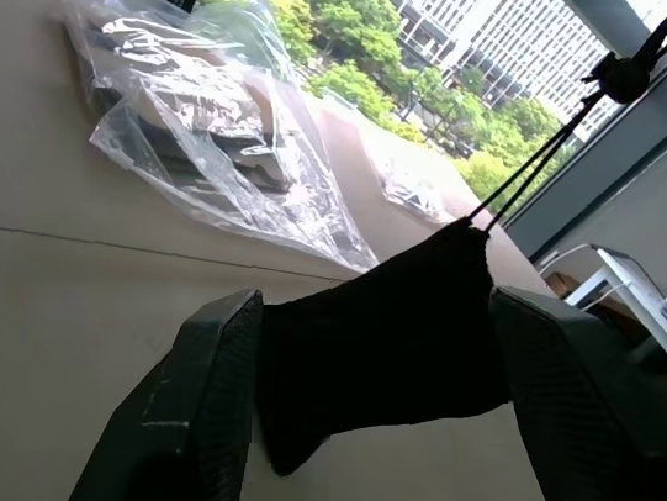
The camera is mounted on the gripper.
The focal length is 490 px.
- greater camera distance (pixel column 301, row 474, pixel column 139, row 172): pixel column 139, row 172
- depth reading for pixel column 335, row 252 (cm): 40.9
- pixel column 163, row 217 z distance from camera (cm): 30.1
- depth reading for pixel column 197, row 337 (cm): 7.4
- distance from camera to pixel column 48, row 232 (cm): 23.9
